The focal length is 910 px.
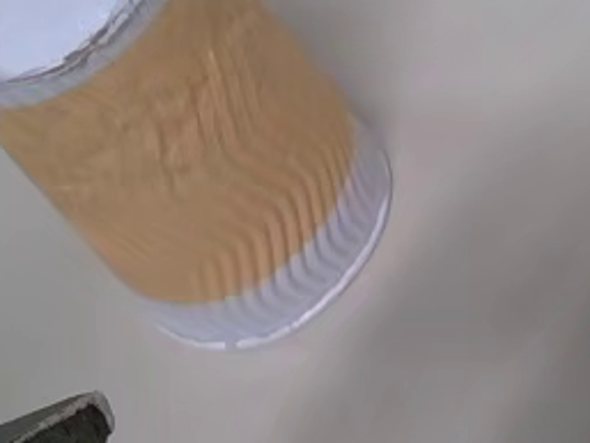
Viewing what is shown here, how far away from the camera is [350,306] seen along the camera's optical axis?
202 millimetres

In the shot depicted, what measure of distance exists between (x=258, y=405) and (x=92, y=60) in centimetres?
8.3

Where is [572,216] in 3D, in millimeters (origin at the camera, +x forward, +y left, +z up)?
(195, -60, 1)

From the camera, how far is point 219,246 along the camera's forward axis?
0.180 metres

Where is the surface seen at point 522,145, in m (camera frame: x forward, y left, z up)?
(0.209, -0.052, 0.017)

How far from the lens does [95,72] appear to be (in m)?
0.154

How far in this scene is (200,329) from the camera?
201 mm

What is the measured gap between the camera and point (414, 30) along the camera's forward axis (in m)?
0.239

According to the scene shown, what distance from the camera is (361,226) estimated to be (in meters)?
0.203

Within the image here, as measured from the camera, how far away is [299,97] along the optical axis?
0.183 metres

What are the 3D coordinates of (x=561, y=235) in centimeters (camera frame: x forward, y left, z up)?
(19.4, -5.7, -0.3)

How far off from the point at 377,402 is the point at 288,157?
0.176ft

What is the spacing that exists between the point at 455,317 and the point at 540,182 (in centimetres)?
3.7

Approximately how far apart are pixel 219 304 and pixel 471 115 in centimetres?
7.7

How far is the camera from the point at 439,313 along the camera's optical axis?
19.4 centimetres

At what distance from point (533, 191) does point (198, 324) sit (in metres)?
0.080

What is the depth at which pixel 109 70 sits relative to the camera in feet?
0.506

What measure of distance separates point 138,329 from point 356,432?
0.207 ft
